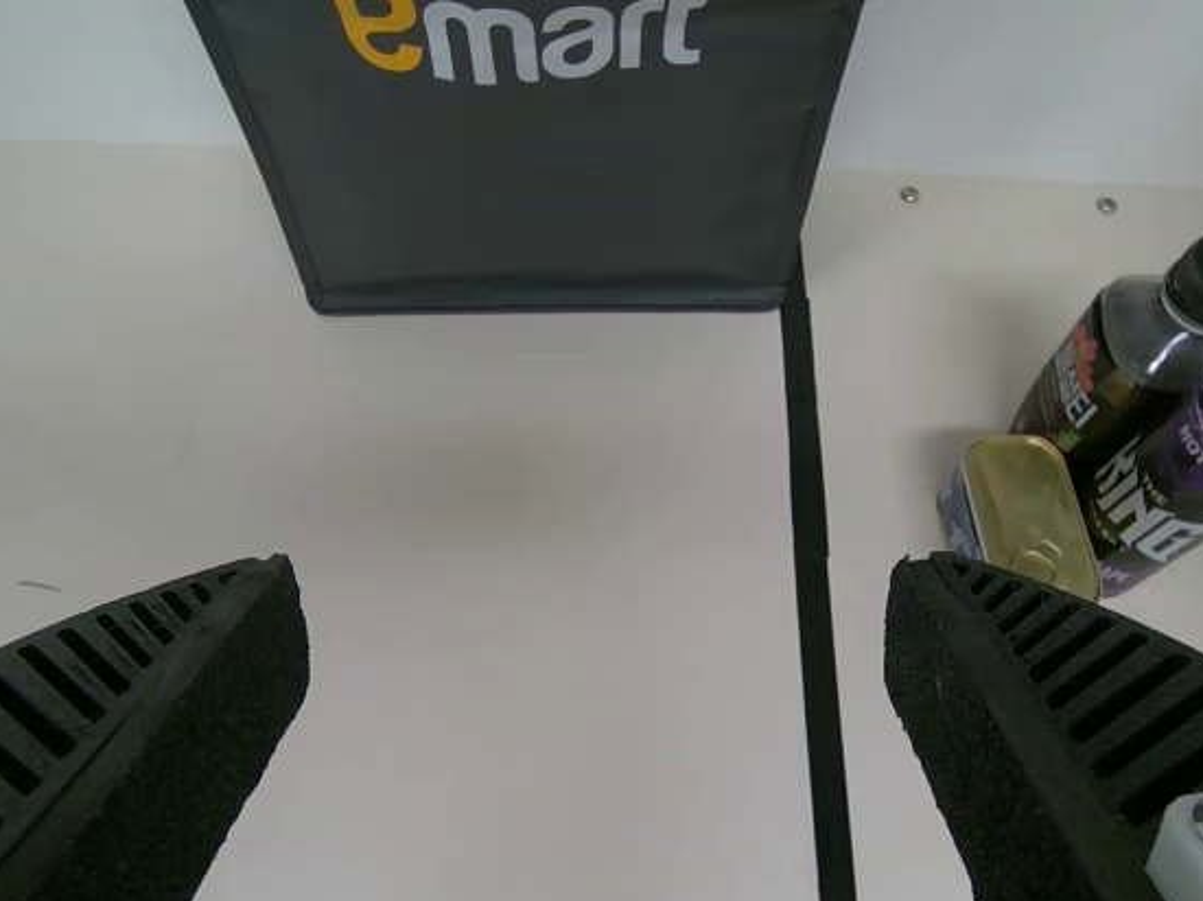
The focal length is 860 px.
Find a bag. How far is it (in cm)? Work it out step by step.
Position in the image: (604, 154)
Edge pixels: (257, 156), (819, 156)
Size in the image = 819 - 257 = 562 px
Physical size ≈ 28.1 cm
Depth = focal length · physical size / size in the image = 860 · 28.1 / 562 = 43.0 cm
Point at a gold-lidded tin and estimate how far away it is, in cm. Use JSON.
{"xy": [1009, 508], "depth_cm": 43.5}
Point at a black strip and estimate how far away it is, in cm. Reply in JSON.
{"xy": [799, 370], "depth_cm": 52.3}
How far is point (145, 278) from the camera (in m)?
0.530
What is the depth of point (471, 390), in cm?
50.6
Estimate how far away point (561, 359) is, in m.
0.518
